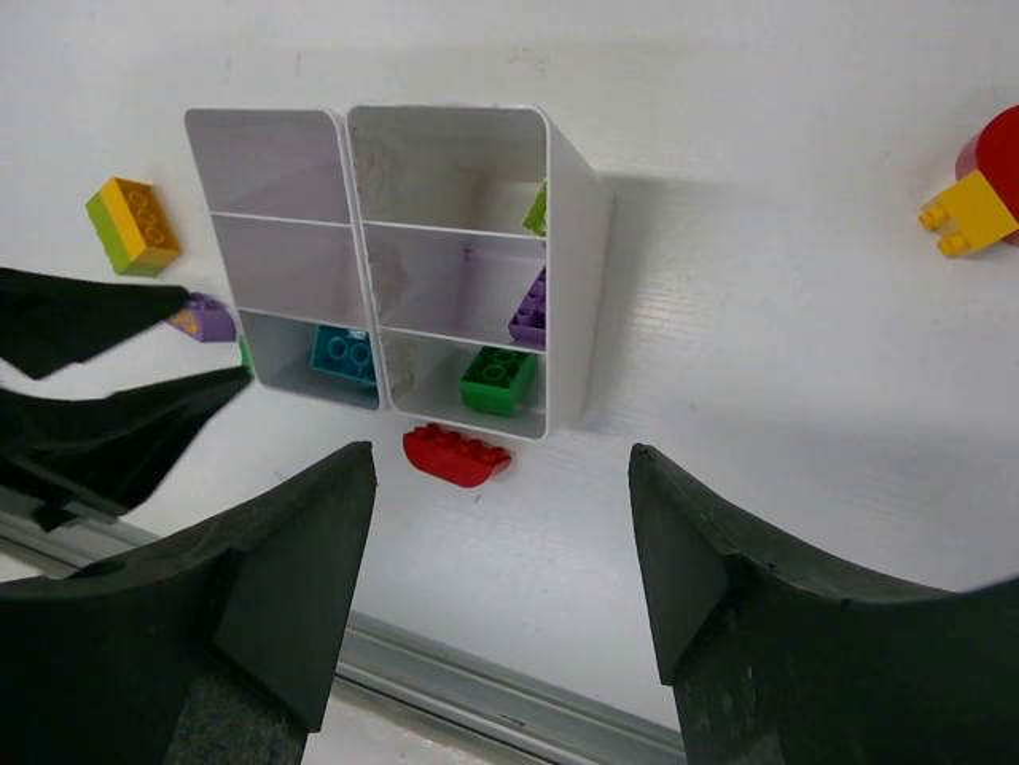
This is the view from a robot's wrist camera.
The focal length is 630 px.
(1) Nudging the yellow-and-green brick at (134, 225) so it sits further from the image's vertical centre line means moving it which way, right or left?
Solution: left
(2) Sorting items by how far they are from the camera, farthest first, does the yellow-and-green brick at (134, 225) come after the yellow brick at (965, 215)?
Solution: no
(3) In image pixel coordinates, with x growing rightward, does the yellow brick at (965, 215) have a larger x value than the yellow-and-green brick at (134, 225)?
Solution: yes
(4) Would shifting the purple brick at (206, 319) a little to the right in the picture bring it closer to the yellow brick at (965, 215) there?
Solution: yes
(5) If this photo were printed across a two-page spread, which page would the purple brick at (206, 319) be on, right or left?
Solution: left
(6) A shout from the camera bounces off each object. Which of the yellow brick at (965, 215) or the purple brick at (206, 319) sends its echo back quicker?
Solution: the yellow brick
